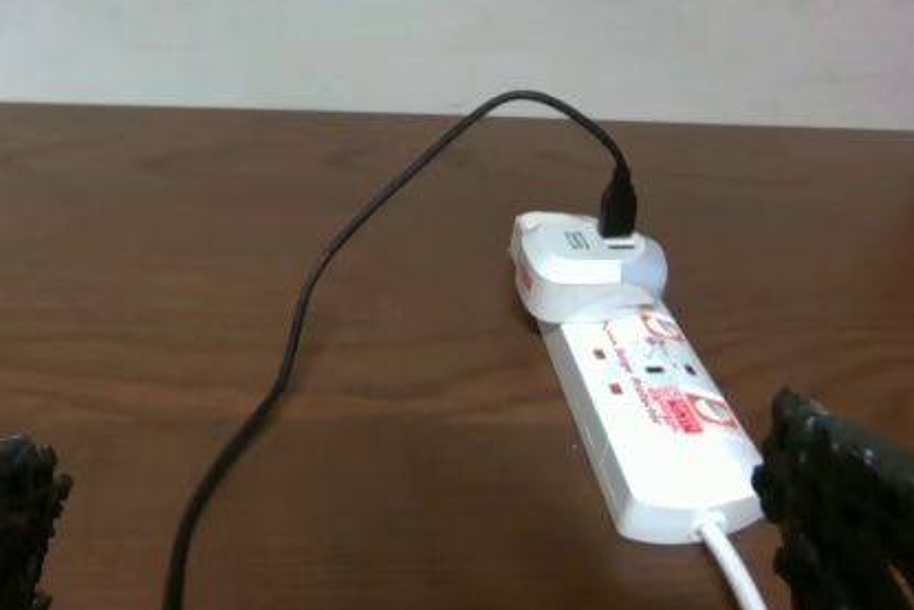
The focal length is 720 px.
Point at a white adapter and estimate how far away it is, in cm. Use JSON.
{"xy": [675, 454], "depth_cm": 27.7}
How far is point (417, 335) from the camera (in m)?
0.372
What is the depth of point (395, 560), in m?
0.262
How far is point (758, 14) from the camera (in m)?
0.594
